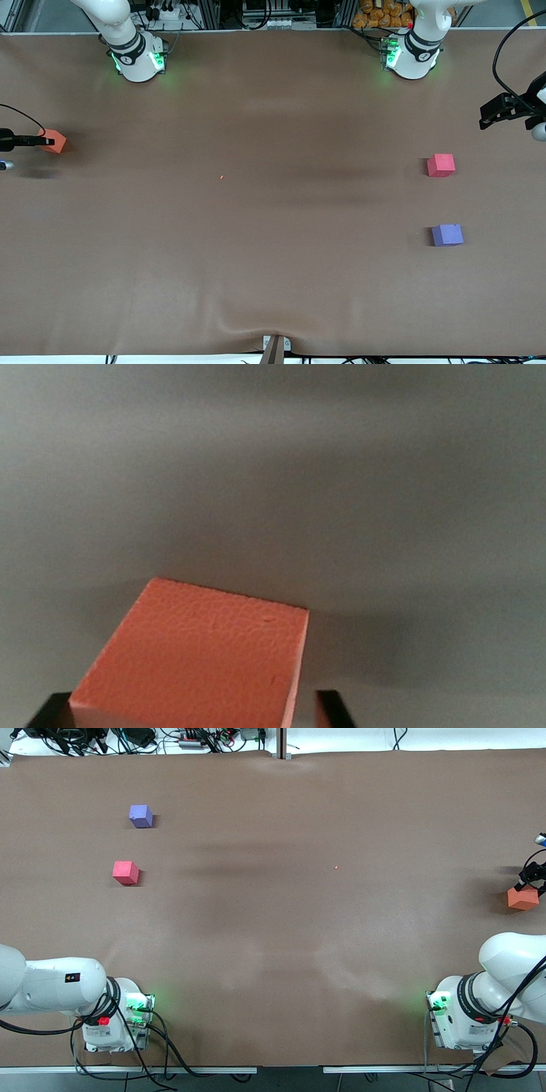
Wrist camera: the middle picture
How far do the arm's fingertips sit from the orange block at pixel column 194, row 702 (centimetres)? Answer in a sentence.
Measured from the fingertips, the orange block at pixel column 194, row 702 is 4.3 cm away.
